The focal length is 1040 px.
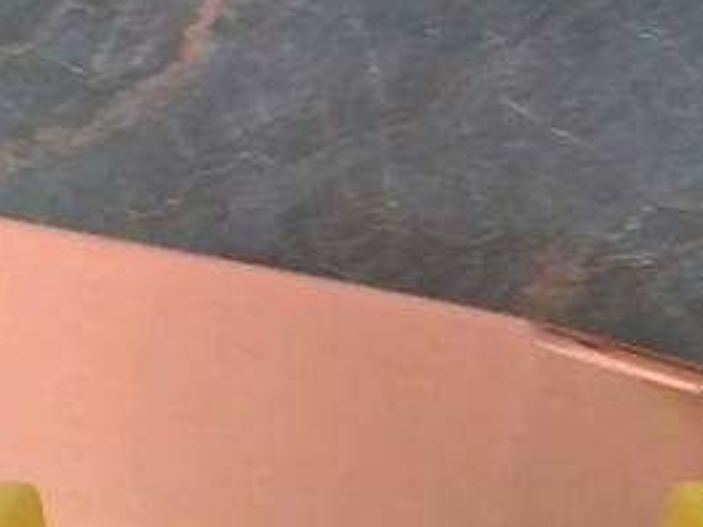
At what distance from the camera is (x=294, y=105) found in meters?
0.26

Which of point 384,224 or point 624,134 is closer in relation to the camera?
point 624,134

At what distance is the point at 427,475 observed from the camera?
0.11 m

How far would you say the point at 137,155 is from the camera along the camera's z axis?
28.0cm

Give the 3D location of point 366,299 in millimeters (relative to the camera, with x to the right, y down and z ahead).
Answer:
(2, 4, 117)

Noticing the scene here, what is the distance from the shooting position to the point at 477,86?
0.786 feet

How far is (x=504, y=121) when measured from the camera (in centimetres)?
23.7

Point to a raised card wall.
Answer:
(286, 413)

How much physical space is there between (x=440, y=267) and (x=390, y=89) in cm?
4.4

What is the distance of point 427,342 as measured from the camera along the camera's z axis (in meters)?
0.11

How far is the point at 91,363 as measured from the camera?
12.7 centimetres

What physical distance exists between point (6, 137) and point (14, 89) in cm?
1.4

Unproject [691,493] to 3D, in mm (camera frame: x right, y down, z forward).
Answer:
(29, 19, 90)

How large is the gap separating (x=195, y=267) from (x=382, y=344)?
2.7 centimetres

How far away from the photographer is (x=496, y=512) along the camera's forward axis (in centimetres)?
10.4

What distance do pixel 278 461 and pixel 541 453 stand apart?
28 mm

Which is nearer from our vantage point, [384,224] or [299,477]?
[299,477]

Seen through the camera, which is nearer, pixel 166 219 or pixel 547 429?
pixel 547 429
